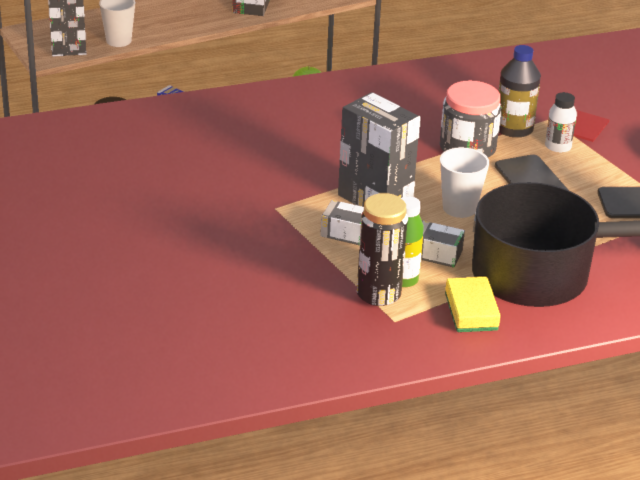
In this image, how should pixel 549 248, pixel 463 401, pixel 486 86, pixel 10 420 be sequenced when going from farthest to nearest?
1. pixel 463 401
2. pixel 486 86
3. pixel 549 248
4. pixel 10 420

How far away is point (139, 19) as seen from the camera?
335.7 centimetres

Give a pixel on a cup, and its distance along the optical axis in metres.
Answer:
(462, 180), 2.318 metres

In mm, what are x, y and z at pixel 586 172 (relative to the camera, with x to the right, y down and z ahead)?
(414, -105, 2481)

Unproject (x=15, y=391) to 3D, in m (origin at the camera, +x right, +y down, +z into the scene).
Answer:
(-0.384, 0.191, 2.016)

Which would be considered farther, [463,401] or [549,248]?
[463,401]

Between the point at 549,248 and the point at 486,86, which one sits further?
the point at 486,86

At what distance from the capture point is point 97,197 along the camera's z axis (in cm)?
237.7

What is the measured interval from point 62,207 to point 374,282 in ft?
1.66

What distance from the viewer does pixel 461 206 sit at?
2352mm

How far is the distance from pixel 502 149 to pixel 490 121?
8.7 cm

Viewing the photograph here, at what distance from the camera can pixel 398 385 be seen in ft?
6.74

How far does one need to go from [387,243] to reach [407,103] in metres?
0.57

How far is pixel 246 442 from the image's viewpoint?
3196 mm

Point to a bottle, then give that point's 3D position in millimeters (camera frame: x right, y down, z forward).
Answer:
(519, 93), at (313, -230, 2510)

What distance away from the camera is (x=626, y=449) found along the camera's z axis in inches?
126.74

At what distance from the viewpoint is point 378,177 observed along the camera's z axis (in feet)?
7.61

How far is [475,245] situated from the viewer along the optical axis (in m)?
2.22

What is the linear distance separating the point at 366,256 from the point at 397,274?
52 mm
